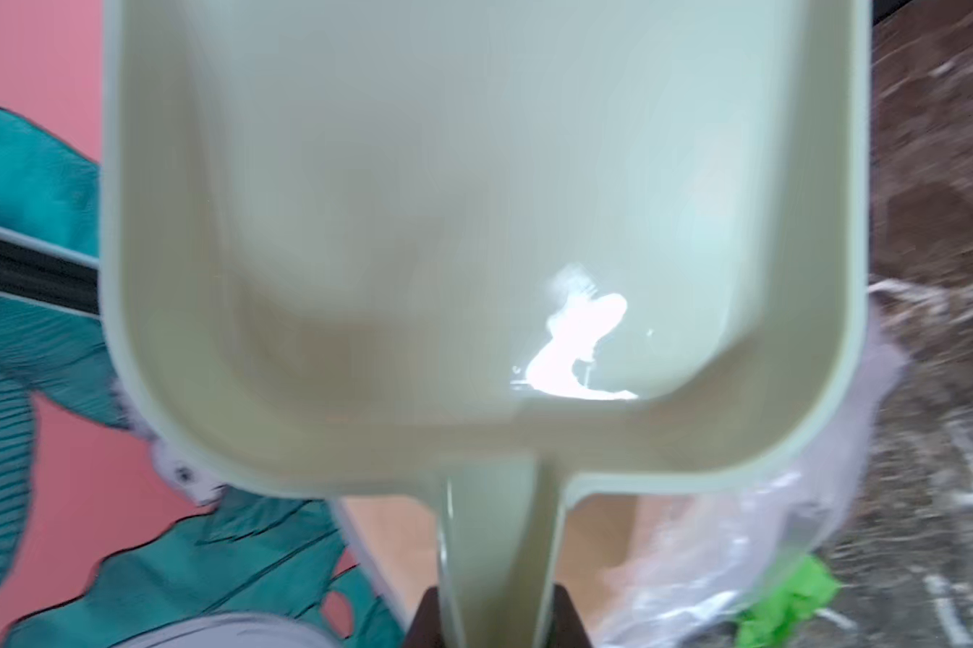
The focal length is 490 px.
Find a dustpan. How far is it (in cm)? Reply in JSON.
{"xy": [477, 176], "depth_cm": 9.6}
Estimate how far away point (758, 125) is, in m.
0.095
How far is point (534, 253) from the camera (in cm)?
9.8
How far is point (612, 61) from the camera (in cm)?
9.4
